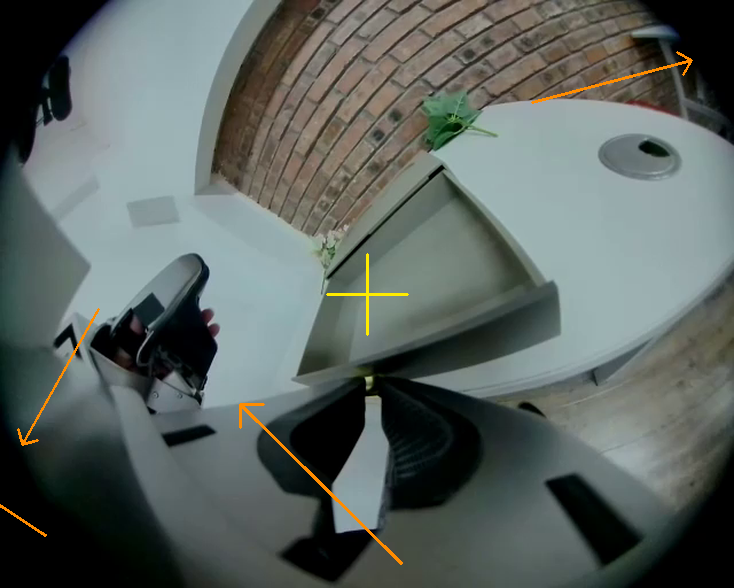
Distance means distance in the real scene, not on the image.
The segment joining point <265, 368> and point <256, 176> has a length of 76.0 cm.
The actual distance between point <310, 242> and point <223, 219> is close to 38.0 cm.
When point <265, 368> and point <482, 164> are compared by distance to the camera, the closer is point <482, 164>.
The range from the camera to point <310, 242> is 75.1 cm.
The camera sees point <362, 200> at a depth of 58.8 cm.
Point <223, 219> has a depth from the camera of 52.4 cm.
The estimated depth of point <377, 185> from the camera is 54.0 cm.
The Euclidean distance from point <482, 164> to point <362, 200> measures 47.6 cm.
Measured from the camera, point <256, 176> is 54.5 cm away.
